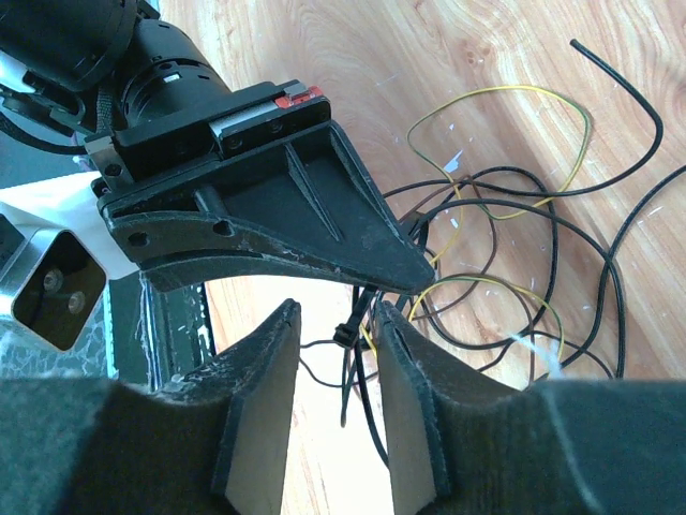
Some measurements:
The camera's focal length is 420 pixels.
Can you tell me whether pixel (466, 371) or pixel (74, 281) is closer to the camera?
pixel (466, 371)

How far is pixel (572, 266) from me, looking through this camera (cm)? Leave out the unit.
23.2

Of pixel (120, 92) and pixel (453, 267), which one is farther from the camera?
pixel (453, 267)

